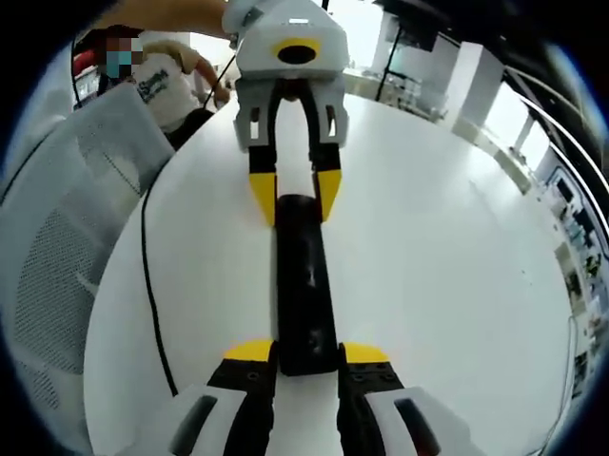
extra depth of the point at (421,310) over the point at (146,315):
1.3 inches
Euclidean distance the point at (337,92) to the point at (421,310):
7.8 inches
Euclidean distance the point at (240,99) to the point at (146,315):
7.4 inches
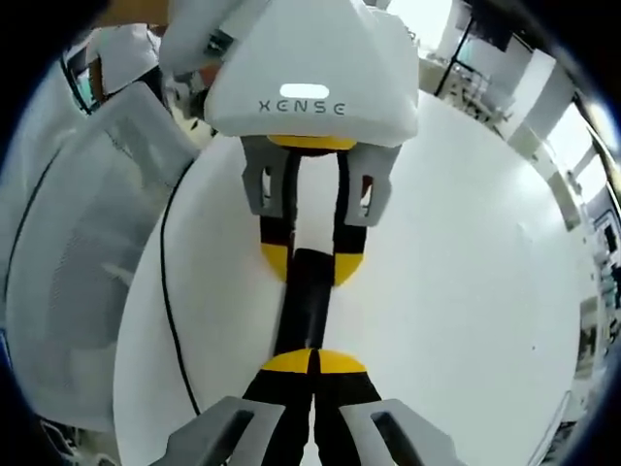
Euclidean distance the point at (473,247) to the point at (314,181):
9.0 inches
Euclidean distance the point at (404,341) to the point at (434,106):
22.4 inches
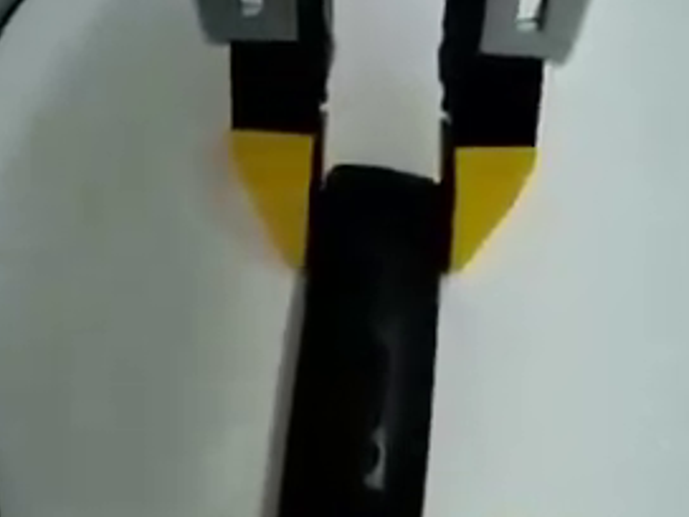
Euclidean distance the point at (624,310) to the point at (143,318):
6.2 inches
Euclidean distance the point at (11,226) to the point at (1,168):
1.1 inches
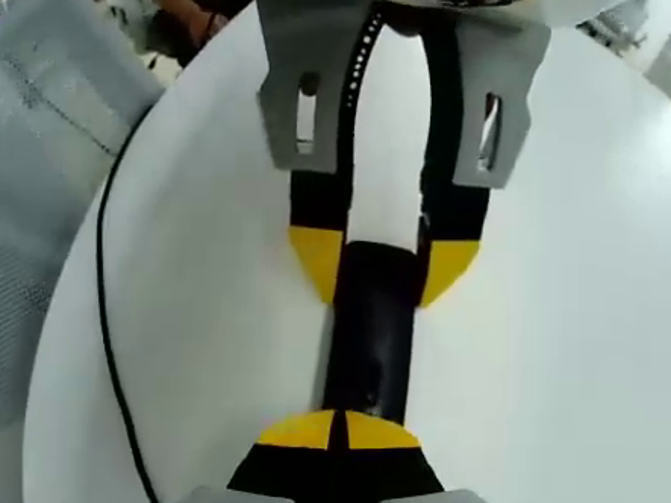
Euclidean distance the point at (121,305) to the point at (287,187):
4.7 inches
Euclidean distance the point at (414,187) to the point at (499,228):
2.3 inches
